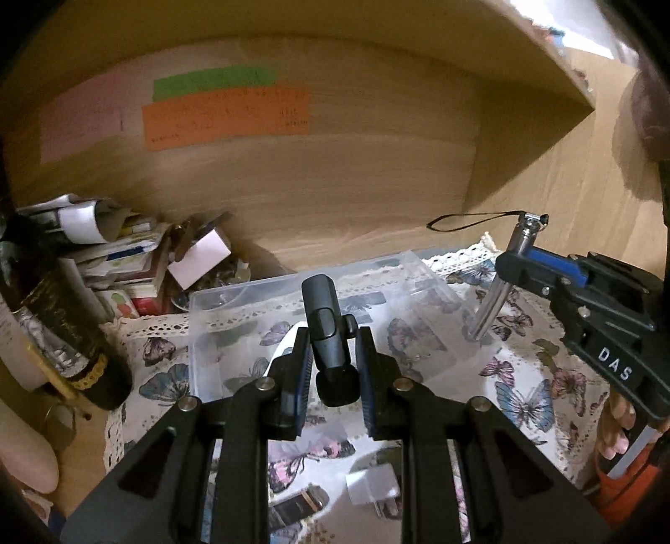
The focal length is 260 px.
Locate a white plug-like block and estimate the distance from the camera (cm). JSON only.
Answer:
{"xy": [372, 486], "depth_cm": 13.4}

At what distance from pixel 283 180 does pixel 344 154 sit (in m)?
0.089

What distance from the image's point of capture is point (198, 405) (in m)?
0.064

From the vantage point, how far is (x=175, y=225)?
28.4 cm

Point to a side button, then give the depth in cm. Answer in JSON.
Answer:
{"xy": [329, 334], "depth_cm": 11.0}

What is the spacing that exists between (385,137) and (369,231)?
0.505ft

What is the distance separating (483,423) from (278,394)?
2.52 inches

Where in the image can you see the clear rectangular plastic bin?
(217, 317)

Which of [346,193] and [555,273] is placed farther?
[346,193]

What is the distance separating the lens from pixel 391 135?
1.081 feet

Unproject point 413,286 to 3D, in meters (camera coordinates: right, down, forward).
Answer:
(0.114, 0.023, 0.367)

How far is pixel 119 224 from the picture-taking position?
0.695ft

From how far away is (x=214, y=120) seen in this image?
0.236 meters

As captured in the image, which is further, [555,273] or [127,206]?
[127,206]

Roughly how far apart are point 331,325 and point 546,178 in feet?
1.292

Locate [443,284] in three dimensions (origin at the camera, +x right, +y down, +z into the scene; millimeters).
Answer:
(116, 14, 261)

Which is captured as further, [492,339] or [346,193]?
[346,193]

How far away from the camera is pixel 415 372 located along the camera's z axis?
0.824ft

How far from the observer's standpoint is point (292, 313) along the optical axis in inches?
12.35

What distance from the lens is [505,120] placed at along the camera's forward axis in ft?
1.008
